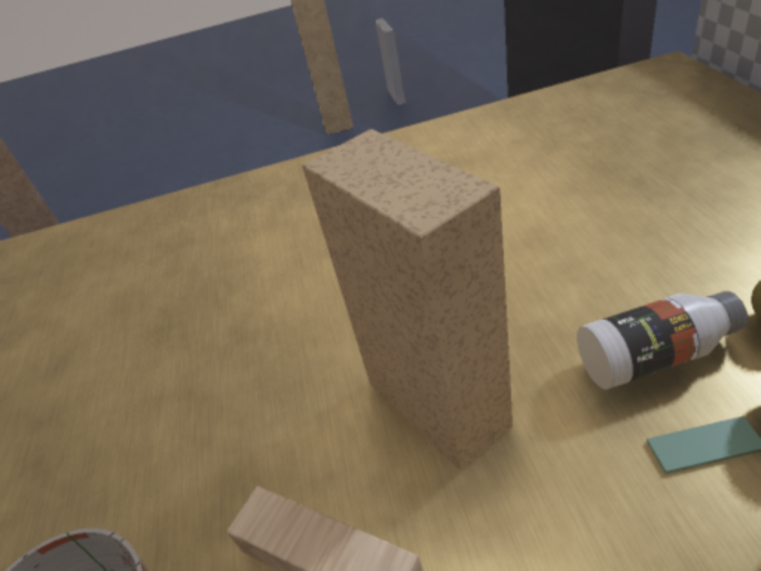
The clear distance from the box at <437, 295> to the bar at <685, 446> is 8 cm.
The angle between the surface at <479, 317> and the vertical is 0°.
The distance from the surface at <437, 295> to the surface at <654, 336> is 19 cm.
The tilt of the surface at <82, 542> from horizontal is 84°.
